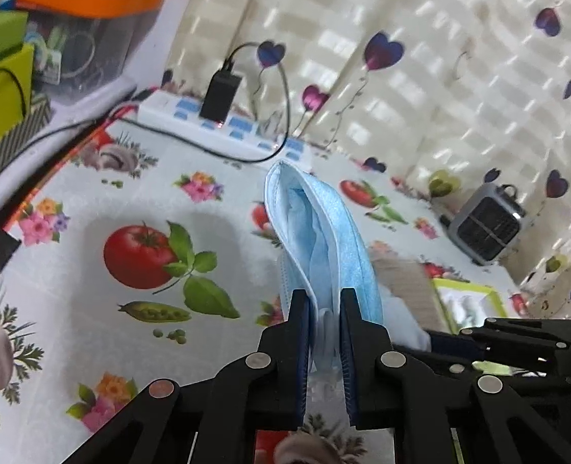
camera to the spot at pixel [130, 442] longer than camera to the spot at pixel [483, 355]?
A) No B) Yes
Answer:
A
The spot at pixel [350, 20] — depth?
A) 19.6 cm B) 10.0 cm C) 5.1 cm D) 38.6 cm
Answer:
D
Tell me if the spot at pixel [169, 17] is beyond 16 cm from the camera.
A) No B) Yes
Answer:
B
